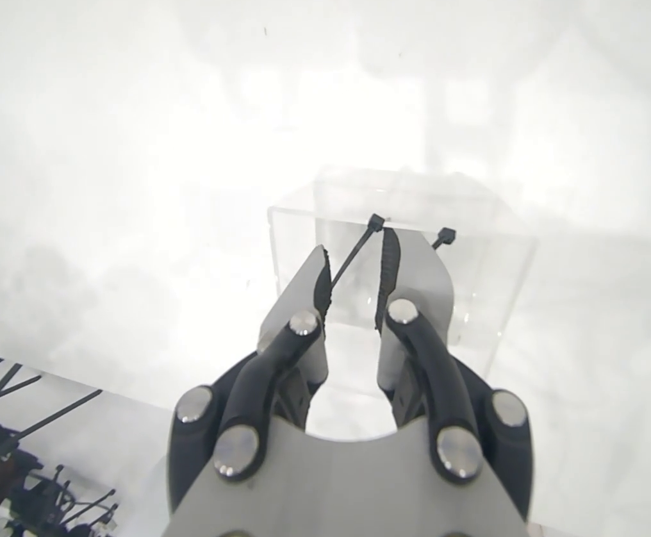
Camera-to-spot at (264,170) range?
5.7 inches.
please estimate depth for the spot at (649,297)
4.5 inches.
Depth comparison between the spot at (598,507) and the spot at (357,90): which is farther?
The spot at (598,507).
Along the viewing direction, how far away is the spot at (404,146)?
4.6 inches.
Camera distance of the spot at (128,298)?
9.3 inches.
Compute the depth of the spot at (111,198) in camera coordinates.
7.4 inches.
